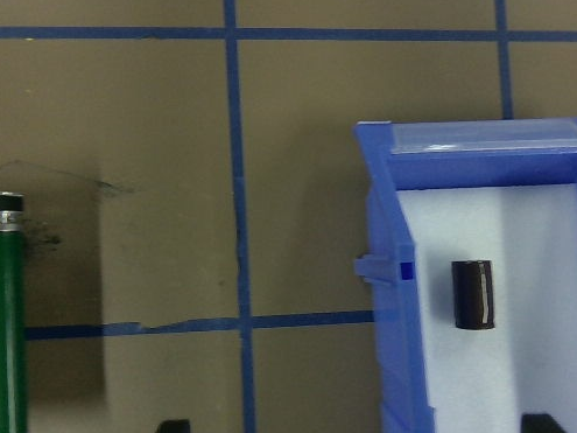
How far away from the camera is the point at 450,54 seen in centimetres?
46.2

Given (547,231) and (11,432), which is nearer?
(11,432)

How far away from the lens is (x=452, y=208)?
17.61 inches

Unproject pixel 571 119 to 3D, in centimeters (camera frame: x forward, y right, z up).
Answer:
(43.1, 23.2, 7.9)

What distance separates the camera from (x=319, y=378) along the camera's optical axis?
1.438ft

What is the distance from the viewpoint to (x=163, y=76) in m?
0.45

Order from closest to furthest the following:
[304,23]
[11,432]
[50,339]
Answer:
[11,432] < [50,339] < [304,23]

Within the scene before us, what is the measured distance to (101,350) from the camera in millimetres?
429

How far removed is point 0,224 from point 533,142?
1.272 ft

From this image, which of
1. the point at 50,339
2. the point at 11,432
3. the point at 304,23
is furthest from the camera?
the point at 304,23

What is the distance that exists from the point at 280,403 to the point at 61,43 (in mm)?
339

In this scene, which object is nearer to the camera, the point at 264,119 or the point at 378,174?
the point at 378,174

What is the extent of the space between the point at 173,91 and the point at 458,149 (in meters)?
0.23

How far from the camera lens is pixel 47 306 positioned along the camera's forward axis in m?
0.43

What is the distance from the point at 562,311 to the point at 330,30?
309 mm

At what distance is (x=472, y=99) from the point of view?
1.511 feet

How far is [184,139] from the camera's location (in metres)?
0.44

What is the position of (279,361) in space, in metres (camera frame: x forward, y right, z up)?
(0.437, -0.007, -0.118)

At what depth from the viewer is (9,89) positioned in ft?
1.44

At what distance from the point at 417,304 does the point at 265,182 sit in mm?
176

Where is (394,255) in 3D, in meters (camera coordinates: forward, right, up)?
(0.331, 0.066, -0.024)

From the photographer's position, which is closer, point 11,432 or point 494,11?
point 11,432

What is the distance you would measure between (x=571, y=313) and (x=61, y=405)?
42.4 cm
